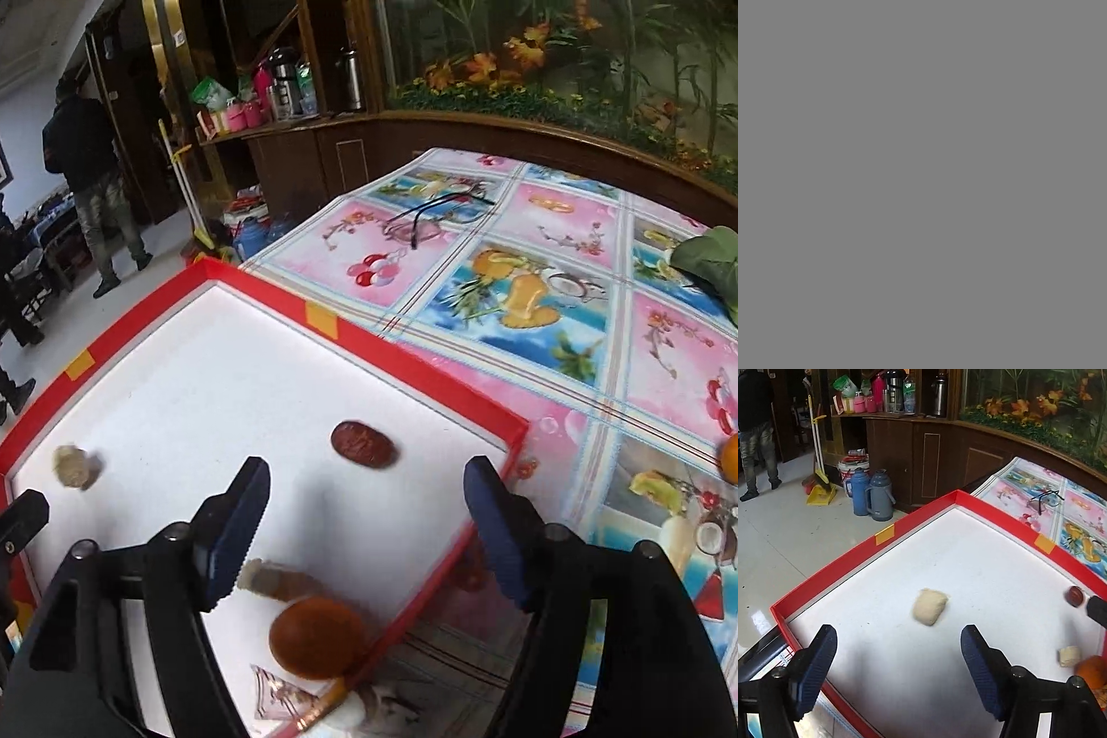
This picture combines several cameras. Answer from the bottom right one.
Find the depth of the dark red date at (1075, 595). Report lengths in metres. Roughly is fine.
Close to 0.20 m.

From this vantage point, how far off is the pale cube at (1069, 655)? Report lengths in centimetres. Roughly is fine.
Close to 14 cm.

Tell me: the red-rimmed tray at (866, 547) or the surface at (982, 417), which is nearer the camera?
The red-rimmed tray at (866, 547) is the nearer one.

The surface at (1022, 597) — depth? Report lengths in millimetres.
The surface at (1022, 597) sits about 201 mm away.

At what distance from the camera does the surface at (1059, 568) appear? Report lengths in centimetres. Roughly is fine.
The surface at (1059, 568) sits about 24 cm away.

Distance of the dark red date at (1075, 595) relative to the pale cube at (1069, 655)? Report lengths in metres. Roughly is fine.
Estimated: 0.08 m.

